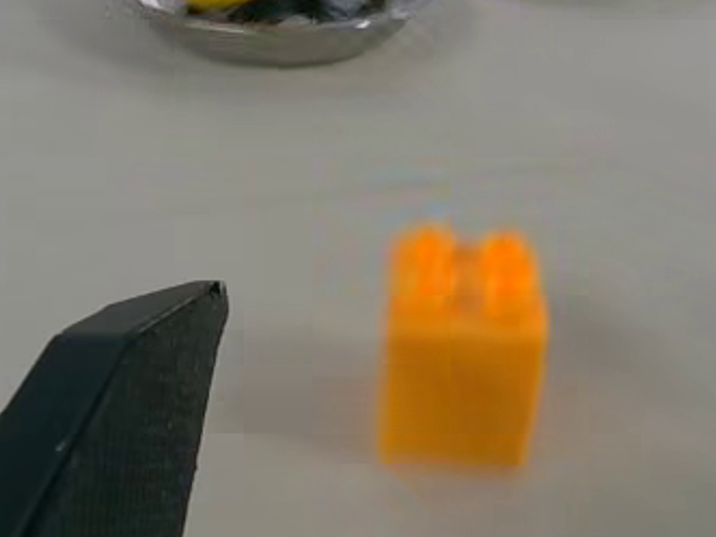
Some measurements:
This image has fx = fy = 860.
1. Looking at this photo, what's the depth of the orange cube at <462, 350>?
approx. 17.9 cm
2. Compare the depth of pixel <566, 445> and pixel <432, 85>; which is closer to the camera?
pixel <566, 445>
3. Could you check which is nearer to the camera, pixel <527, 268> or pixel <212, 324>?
pixel <212, 324>
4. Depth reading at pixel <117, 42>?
approx. 40.5 cm
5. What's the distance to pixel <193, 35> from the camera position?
approx. 38.6 cm
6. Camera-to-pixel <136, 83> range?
approx. 36.9 cm
